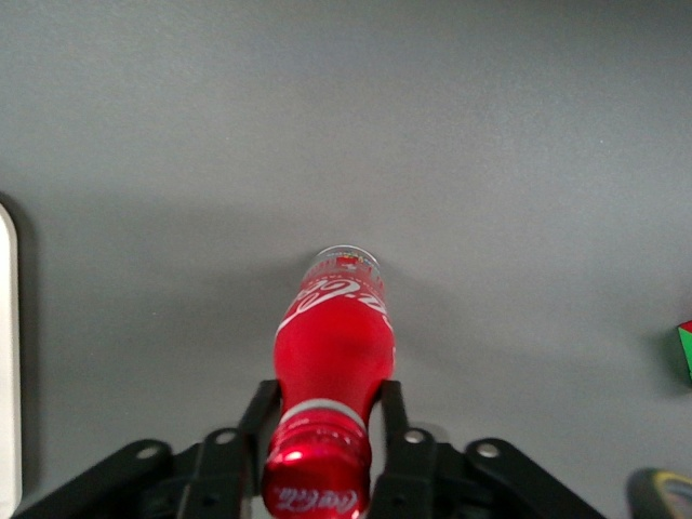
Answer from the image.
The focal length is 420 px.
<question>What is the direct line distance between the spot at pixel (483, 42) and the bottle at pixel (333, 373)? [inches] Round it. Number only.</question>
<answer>9</answer>
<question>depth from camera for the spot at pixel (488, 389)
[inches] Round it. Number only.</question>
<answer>12</answer>
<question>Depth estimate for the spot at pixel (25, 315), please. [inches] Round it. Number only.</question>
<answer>11</answer>
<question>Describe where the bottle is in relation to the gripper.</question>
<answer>The bottle is between the gripper's two fingers.</answer>
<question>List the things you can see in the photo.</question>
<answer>A Coca-Cola bottle, a black gripper, a white-edged object, part of a red and green object, and part of a black and yellow object on a grey surface.</answer>
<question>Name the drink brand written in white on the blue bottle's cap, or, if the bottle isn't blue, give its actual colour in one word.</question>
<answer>Red</answer>
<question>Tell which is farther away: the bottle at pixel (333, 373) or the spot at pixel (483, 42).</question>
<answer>spot at pixel (483, 42)</answer>
